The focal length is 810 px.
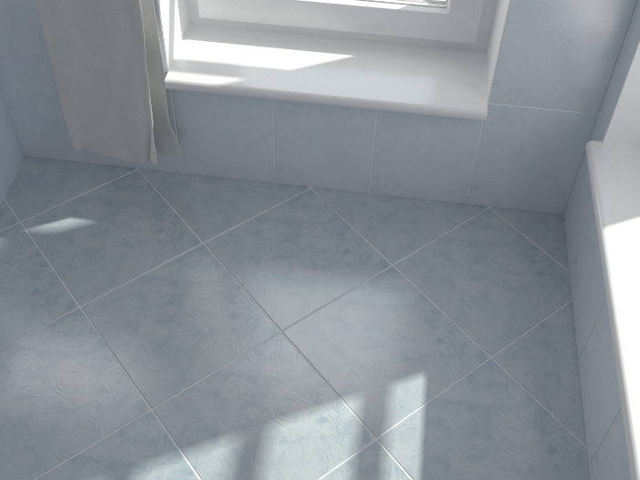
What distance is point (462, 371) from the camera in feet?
5.82

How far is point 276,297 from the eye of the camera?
74.9 inches

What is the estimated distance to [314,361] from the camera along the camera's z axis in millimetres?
1783

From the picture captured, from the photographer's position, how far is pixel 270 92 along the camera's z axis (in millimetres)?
1890

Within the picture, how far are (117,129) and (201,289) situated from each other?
1.49 feet

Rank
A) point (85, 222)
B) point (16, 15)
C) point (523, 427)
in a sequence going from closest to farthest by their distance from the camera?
1. point (523, 427)
2. point (16, 15)
3. point (85, 222)

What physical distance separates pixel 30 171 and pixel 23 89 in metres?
0.24

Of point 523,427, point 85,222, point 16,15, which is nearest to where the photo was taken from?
point 523,427

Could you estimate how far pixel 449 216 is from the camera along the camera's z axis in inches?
82.3

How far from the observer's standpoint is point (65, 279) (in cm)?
192

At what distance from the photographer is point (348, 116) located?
196 cm

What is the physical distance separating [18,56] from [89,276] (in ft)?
1.85

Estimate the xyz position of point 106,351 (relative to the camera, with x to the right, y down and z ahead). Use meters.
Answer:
(-0.47, 0.25, 1.79)

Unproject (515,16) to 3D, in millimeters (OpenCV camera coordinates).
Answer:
(412, -471, 1700)

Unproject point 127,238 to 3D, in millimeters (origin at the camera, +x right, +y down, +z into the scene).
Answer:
(-479, -4, 2014)

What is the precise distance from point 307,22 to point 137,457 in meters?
1.09

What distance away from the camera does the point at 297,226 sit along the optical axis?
6.74 ft

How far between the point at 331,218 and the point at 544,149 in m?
0.55

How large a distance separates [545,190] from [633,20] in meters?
0.52

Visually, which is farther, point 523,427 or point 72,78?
point 72,78

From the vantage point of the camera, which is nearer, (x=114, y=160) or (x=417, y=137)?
(x=417, y=137)

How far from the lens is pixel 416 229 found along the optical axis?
2.06m

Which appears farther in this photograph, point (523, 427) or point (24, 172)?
point (24, 172)
